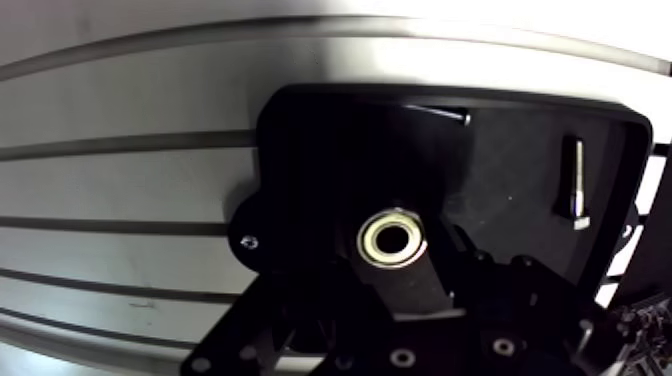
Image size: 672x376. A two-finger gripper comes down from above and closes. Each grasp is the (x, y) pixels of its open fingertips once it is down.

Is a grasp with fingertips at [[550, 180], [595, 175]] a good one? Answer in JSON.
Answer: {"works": true}

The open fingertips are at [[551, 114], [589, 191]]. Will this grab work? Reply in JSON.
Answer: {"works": false, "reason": "slips"}

